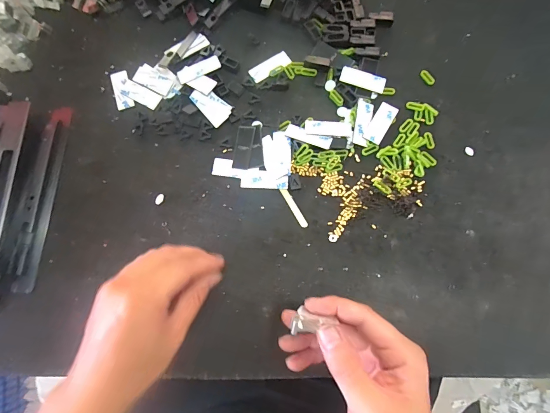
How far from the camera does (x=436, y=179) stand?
32.2cm

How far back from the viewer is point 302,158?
329 millimetres

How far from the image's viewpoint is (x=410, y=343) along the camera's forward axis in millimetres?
228

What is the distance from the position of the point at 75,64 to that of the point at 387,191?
411 millimetres

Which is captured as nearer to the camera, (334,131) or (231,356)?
(231,356)

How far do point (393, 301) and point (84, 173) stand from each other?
0.360 m

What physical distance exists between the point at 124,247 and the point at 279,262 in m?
0.167

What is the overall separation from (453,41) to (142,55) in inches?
14.89

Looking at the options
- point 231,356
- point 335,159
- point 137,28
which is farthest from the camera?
point 137,28

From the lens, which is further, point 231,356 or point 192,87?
point 192,87

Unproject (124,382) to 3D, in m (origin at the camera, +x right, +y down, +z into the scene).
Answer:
(-0.111, 0.130, 0.220)

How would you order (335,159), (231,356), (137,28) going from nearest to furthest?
(231,356) < (335,159) < (137,28)

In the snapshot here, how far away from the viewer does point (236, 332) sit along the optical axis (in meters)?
0.299

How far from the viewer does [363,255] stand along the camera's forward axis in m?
0.309

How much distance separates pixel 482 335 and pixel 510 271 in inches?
2.75

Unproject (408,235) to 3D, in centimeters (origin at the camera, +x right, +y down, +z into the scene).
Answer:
(13.9, 3.0, 31.1)

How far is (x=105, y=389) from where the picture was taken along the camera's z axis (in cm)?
21.6

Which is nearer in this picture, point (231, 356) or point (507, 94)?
point (231, 356)

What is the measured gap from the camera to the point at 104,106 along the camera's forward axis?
1.178 ft

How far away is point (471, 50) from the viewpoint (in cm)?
35.0

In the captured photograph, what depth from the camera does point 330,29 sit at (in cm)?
35.8

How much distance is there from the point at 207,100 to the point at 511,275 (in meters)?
0.370

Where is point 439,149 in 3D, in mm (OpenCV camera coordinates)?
(181, -62, 329)
